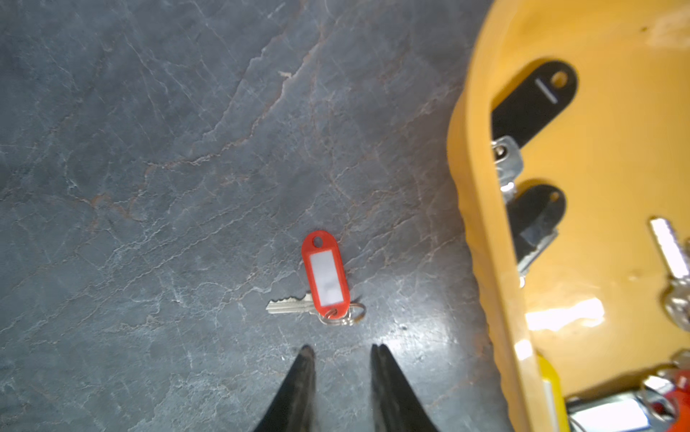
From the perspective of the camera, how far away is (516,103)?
113 millimetres

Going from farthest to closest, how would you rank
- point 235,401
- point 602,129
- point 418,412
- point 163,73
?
point 235,401, point 163,73, point 602,129, point 418,412

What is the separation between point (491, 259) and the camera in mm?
68

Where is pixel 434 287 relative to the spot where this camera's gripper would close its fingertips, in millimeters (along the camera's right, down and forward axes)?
(51, -14, 40)

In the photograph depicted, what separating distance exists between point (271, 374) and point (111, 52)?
0.213 metres

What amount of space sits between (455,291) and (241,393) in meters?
0.154

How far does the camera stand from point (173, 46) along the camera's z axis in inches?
5.52

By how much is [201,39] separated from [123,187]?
0.101 meters

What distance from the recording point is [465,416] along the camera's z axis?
141mm

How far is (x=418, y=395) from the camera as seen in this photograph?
0.144 m

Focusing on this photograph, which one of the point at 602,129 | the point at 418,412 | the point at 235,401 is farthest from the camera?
the point at 235,401

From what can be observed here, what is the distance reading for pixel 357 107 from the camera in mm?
129

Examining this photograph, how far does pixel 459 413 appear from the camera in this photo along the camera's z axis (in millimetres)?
142

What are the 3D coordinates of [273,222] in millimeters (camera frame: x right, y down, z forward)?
(-41, 2, 145)

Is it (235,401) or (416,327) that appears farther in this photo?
(235,401)

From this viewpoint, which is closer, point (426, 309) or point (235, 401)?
point (426, 309)

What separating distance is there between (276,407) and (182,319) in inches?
5.36

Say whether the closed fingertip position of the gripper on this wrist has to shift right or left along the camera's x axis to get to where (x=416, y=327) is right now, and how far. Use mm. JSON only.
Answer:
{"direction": "right", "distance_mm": 43}

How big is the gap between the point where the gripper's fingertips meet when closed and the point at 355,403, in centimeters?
8.1

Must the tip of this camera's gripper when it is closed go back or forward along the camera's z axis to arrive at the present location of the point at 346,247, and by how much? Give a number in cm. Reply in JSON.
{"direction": "forward", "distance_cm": 4.5}

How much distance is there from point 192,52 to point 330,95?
3.36 inches

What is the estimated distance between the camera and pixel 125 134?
0.152m

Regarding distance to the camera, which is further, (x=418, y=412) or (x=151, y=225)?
(x=151, y=225)

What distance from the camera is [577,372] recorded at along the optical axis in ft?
0.414

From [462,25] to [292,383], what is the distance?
0.160 metres

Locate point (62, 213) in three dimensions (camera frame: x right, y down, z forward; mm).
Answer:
(-196, -3, 168)

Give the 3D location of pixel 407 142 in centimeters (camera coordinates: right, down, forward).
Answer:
(3.4, -3.8, 12.8)
